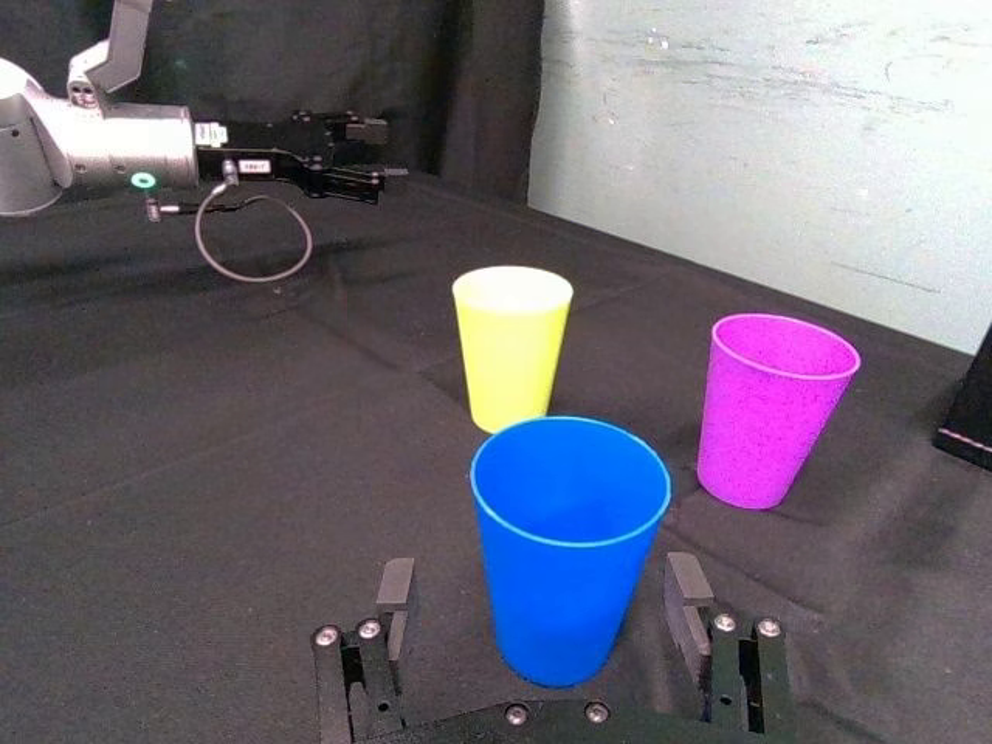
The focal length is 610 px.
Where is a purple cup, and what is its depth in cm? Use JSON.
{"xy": [772, 419], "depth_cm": 26.4}
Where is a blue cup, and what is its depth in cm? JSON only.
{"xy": [574, 495], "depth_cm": 23.6}
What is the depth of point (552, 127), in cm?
105.1
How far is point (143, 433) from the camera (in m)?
0.34
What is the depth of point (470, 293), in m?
0.34
